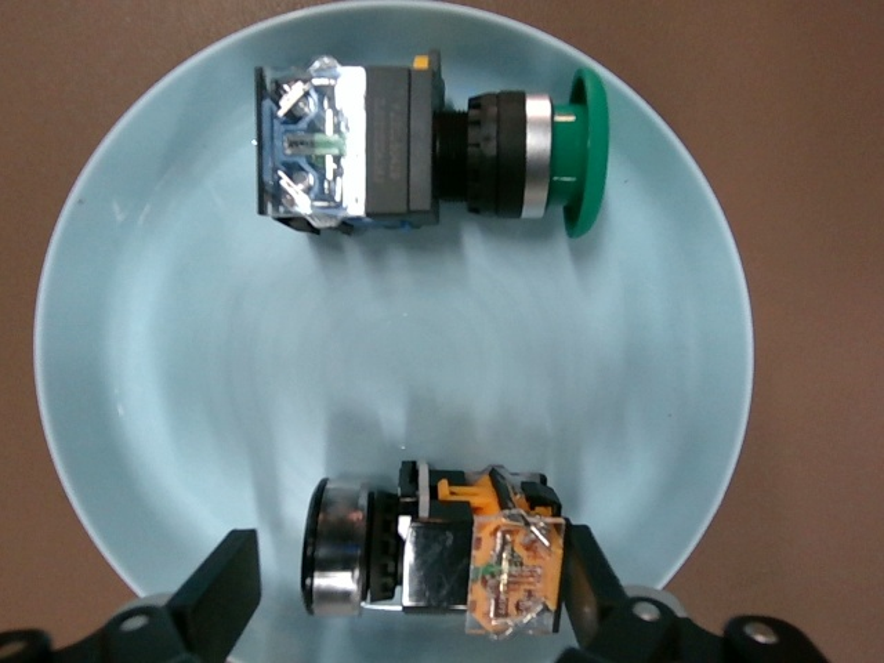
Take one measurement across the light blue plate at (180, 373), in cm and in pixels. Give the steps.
True size ≈ 18.2 cm
Edge pixels: (36, 332), (750, 332)
Apparent size = 750 - 36 = 714 px
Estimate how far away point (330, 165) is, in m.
0.12
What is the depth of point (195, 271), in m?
0.15
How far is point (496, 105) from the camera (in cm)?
12.0
